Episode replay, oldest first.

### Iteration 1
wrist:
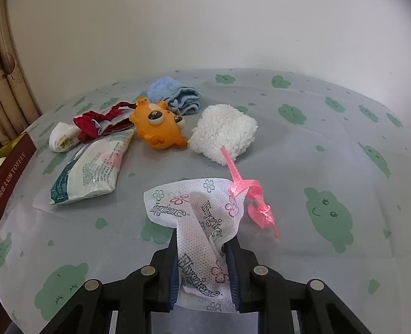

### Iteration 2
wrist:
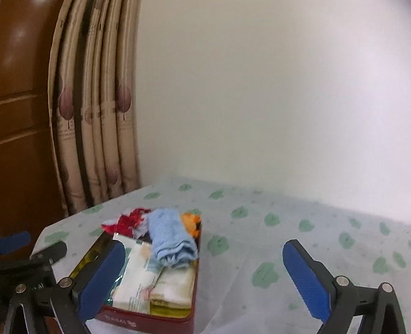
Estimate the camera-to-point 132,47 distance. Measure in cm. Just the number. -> 78.1
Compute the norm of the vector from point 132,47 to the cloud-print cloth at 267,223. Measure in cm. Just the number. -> 99.0
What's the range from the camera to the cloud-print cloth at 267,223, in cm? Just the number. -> 45.4
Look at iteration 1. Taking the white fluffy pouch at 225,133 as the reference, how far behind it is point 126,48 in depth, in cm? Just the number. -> 28.0
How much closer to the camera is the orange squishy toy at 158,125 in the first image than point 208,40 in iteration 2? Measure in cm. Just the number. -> 42.6
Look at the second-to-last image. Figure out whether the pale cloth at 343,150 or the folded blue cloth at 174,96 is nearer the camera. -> pale cloth
